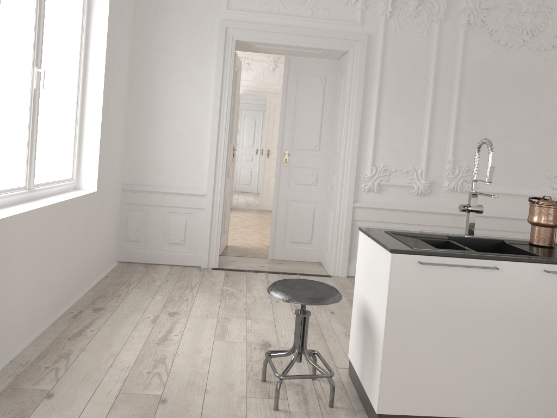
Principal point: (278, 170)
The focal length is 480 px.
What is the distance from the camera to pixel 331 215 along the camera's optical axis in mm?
5328

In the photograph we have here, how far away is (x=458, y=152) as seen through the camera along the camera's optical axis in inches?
206

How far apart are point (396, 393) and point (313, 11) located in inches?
154

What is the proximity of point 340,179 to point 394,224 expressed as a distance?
30.2 inches

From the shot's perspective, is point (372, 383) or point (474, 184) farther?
point (474, 184)

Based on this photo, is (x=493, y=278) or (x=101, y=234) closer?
(x=493, y=278)

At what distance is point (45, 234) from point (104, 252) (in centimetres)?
144

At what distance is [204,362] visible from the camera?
2.87 meters

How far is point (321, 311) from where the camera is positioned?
13.1 ft

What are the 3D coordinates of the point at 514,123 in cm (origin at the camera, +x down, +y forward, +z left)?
(-52, 527, -259)

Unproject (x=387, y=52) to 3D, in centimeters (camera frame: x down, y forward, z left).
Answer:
(-126, 514, -116)

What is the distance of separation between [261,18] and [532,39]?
294 cm

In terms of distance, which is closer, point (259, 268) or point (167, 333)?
point (167, 333)

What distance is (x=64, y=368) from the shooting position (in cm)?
266

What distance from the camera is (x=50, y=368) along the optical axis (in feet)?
8.68

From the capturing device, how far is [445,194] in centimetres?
526

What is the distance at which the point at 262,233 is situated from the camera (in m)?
7.48

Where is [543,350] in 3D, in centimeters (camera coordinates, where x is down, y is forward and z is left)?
(86, 230, -127)

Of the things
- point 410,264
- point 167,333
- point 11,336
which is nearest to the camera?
point 410,264

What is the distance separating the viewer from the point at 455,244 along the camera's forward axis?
8.50 ft

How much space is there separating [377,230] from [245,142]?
37.8ft

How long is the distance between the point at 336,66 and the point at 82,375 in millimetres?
4238

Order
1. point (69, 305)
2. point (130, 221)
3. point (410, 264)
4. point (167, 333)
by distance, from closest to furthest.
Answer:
point (410, 264), point (167, 333), point (69, 305), point (130, 221)
